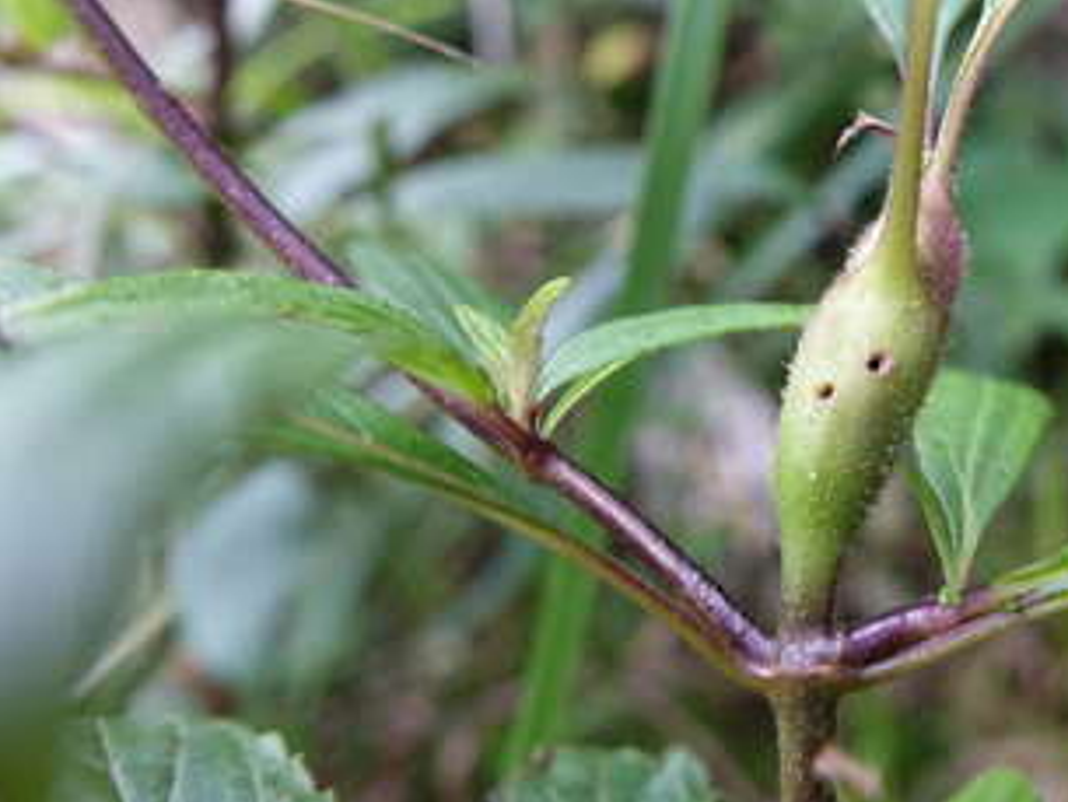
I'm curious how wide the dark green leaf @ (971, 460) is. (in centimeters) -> About 0.6 cm
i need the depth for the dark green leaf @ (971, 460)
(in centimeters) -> About 14.6 cm
